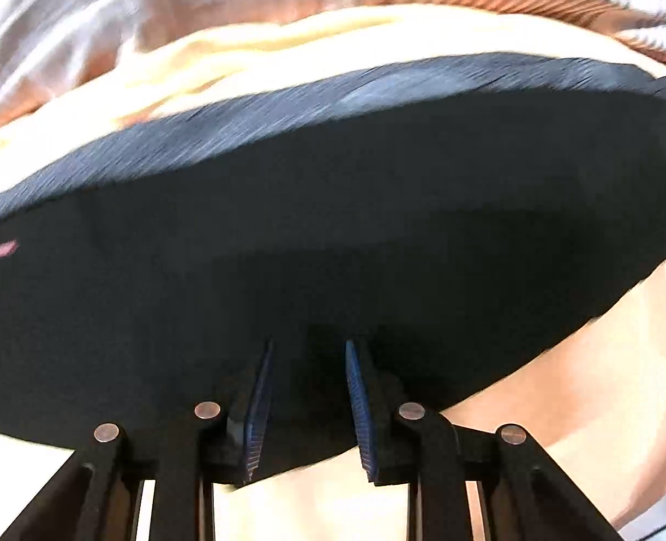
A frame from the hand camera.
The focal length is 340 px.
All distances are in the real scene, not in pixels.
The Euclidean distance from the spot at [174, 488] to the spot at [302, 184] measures 5.3 in.
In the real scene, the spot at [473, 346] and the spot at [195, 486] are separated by 4.8 in, point to point.
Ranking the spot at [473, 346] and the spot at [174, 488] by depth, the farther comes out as the spot at [473, 346].
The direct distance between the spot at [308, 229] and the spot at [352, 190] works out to 1.1 in.
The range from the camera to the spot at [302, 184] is 6.0 in.
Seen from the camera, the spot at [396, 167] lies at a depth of 6.1 in.
